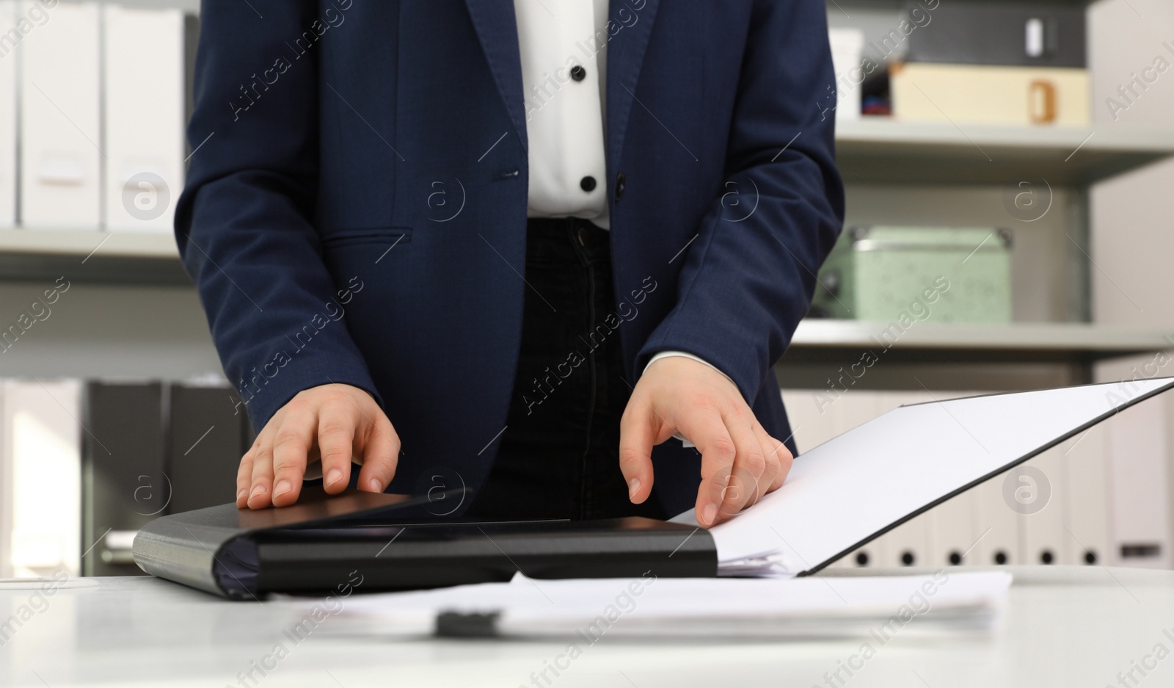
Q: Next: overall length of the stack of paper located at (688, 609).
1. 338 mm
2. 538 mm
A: 1
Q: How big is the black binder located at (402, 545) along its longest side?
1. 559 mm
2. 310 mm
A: 2
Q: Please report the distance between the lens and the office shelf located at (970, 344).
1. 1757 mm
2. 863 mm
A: 1
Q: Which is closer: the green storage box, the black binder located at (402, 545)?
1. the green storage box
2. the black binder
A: 2
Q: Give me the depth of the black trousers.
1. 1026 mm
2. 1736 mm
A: 1
